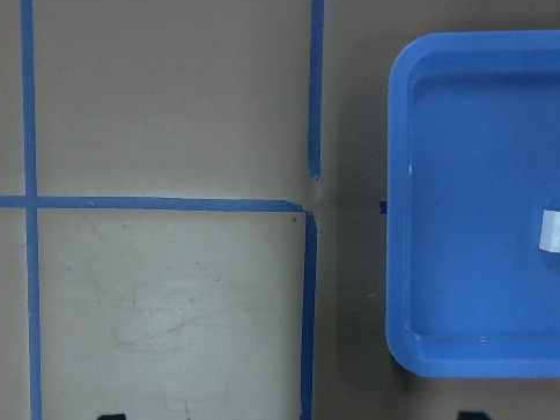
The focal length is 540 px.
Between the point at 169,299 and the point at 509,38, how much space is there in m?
0.338

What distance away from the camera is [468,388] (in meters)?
0.461

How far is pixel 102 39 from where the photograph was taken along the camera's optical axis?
0.442 meters

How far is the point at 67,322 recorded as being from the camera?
46.1 centimetres

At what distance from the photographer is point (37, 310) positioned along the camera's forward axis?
1.512ft

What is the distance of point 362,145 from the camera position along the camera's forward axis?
1.463 ft

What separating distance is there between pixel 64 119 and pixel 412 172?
0.966 feet

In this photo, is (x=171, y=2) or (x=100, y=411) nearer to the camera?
(x=171, y=2)

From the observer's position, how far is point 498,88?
43.8 centimetres

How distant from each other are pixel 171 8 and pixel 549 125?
1.047ft

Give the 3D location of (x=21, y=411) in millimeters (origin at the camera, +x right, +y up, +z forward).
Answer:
(-234, -182, 468)

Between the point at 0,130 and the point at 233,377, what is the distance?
0.960ft

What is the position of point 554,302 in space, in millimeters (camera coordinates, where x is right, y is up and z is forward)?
(228, -77, 453)

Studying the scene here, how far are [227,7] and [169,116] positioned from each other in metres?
0.100

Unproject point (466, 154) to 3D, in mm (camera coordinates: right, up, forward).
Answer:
(151, 45, 443)

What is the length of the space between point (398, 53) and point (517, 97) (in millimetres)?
101

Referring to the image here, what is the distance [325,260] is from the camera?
45.4cm

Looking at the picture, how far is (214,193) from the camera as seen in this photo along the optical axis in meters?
0.451

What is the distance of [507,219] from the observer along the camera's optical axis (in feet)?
1.467
